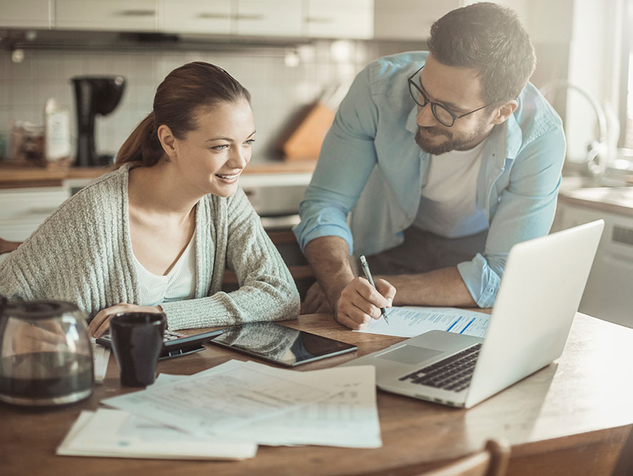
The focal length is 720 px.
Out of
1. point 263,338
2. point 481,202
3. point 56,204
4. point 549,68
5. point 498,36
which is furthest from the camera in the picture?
point 549,68

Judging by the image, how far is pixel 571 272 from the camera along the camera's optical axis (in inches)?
42.9

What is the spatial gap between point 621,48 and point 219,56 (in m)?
2.00

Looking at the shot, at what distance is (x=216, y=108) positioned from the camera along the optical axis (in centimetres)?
147

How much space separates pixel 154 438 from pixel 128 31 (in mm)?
2716

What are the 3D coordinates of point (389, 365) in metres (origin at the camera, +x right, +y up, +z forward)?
(0.11, -0.20, 1.12)

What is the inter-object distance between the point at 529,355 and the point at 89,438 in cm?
63

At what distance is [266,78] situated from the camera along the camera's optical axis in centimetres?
381

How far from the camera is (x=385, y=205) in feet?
6.74

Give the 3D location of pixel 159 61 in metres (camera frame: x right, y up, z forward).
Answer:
(-0.78, 0.88, 3.59)

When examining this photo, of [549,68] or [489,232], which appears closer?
[489,232]

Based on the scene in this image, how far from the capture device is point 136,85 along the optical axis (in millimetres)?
3561

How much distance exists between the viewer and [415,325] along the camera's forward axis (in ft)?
4.50

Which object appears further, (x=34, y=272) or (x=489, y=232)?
(x=489, y=232)

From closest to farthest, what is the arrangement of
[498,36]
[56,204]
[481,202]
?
[498,36] → [481,202] → [56,204]

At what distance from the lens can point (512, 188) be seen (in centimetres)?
174

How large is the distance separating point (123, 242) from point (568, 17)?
2824 millimetres

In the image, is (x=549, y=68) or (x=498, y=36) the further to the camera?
(x=549, y=68)

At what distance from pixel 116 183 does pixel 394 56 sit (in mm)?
860

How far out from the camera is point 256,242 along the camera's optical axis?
1584 millimetres

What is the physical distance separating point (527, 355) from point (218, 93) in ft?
2.65

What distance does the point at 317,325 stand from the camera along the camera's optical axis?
1.39m

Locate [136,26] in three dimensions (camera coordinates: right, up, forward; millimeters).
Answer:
(-799, 940, 3189)
